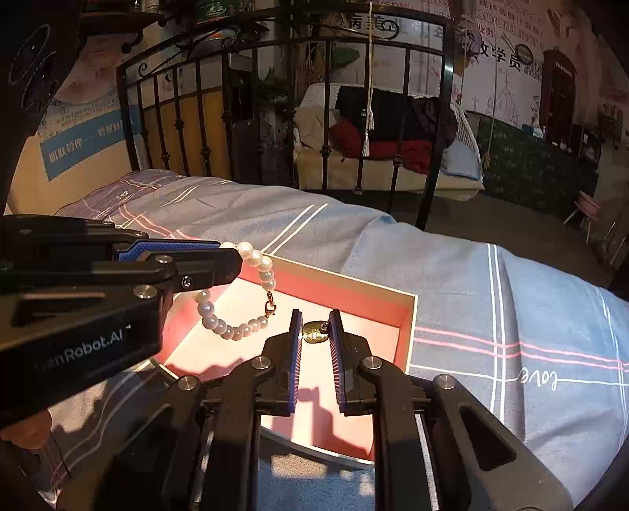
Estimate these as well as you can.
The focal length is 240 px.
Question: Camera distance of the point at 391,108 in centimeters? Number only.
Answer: 121

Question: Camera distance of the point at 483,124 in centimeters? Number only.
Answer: 146

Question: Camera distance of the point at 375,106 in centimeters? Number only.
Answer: 123

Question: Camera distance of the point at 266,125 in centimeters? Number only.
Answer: 193

